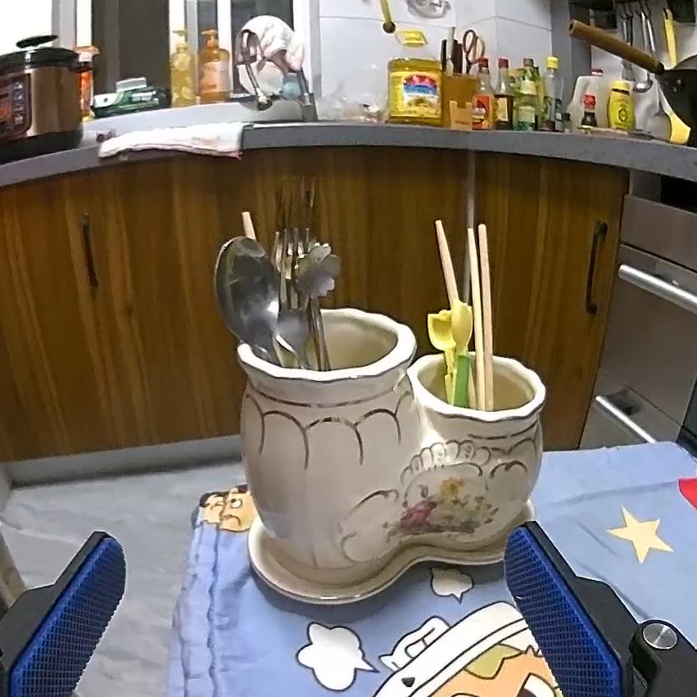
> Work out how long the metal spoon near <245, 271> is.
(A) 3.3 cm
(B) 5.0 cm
B
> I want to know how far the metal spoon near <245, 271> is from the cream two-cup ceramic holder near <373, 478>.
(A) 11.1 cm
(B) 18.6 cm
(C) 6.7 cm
A
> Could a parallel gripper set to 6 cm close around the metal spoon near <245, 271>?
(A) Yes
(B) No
A
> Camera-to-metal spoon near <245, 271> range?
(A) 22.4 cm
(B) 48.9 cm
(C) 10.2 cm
A
